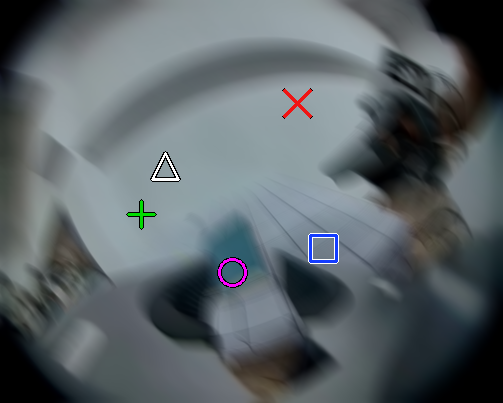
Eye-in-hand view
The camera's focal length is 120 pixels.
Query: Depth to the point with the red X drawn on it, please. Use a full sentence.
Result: Seen from the camera, the point with the red X drawn on it lies at a depth of 57.3 centimeters.
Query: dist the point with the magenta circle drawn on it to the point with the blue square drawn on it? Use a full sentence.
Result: A string stretched from the point with the magenta circle drawn on it to the point with the blue square drawn on it would measure 15.8 centimeters.
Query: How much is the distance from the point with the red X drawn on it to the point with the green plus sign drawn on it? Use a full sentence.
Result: The real-world distance between the point with the red X drawn on it and the point with the green plus sign drawn on it is approximately 115.1 centimeters.
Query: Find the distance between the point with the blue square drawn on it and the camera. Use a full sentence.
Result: Relative to the camera, the point with the blue square drawn on it sits at a depth of 17.5 centimeters.
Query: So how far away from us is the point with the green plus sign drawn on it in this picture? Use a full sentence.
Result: From the viewpoint of this photo, the point with the green plus sign drawn on it is 56.7 centimeters away.
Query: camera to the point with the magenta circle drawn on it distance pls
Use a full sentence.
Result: From the lens, the point with the magenta circle drawn on it is about 18.0 centimeters away.
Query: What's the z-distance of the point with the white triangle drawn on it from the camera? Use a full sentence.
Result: The camera's distance to the point with the white triangle drawn on it comes out to 53.5 centimeters.
